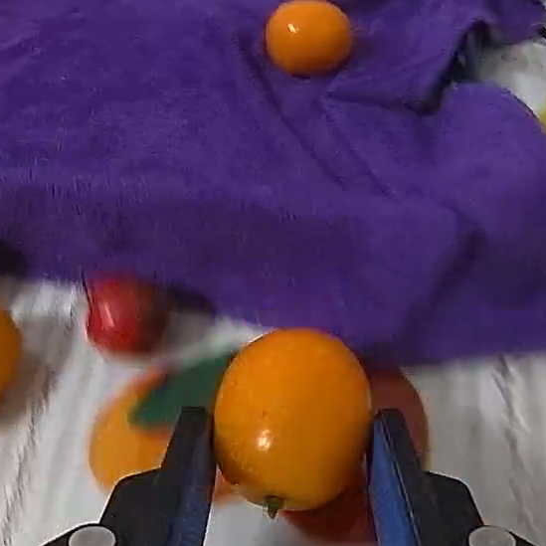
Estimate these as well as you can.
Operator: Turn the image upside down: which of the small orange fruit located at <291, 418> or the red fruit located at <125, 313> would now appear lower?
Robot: the red fruit
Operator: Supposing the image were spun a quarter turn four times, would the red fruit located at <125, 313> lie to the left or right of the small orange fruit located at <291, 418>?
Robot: left
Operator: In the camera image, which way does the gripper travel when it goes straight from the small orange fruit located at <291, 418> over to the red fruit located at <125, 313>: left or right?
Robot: left
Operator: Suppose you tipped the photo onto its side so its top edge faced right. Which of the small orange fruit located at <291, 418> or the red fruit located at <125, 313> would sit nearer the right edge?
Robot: the red fruit
